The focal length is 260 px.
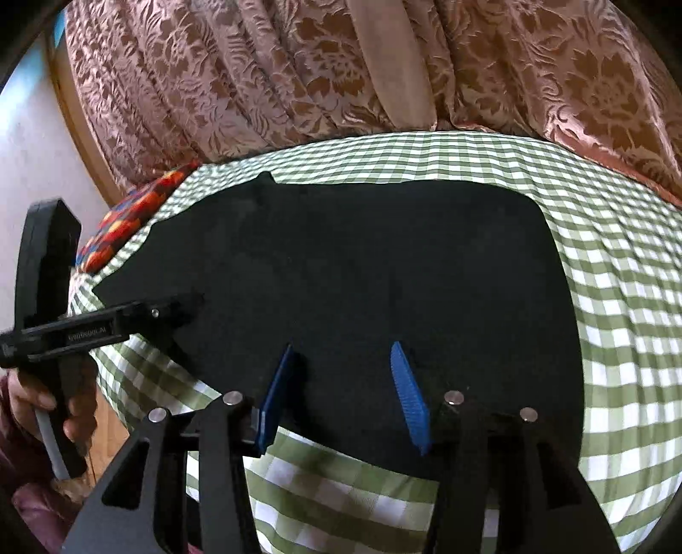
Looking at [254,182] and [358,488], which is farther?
[254,182]

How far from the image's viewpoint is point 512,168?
259 millimetres

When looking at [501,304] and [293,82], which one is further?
[293,82]

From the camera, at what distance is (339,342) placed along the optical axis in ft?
0.432

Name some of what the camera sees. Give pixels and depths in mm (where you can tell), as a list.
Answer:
- red patterned cloth [132,213]: 484 mm
- bedcover [618,255]

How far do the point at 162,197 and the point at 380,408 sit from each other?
0.716 meters

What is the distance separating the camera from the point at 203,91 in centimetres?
41.5

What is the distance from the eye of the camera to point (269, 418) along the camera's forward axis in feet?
0.233

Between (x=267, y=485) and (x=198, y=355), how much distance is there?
10.0cm

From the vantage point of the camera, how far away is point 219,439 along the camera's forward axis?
56 mm

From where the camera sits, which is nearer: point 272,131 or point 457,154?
point 457,154

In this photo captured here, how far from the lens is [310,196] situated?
233 mm

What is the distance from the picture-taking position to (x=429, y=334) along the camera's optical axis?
0.117 m

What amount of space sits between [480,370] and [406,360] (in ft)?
0.117

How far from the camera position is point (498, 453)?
5.5 cm

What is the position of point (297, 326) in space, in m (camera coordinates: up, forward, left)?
(-0.023, 0.147, 0.024)

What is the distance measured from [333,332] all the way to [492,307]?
0.272 feet

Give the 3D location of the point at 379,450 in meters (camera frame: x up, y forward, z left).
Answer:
(-0.071, 0.096, -0.017)
